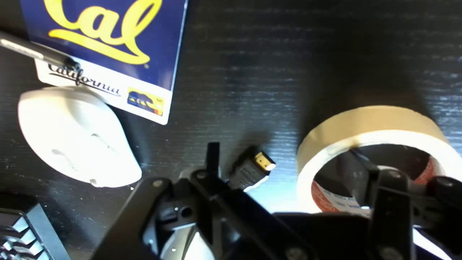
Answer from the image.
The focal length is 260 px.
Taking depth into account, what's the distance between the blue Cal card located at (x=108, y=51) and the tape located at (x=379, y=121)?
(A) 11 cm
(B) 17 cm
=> B
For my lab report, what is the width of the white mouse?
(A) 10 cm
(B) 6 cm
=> B
